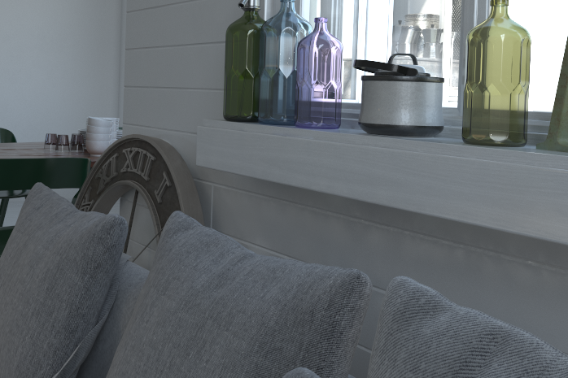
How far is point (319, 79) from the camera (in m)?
1.69
